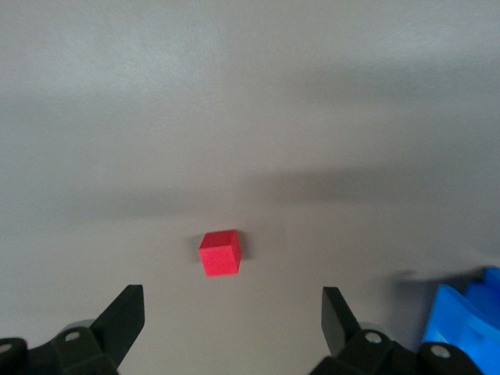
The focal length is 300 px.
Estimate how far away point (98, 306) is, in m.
0.377
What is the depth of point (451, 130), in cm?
27.6
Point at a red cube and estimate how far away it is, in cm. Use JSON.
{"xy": [219, 248], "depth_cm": 29.9}
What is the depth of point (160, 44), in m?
0.264
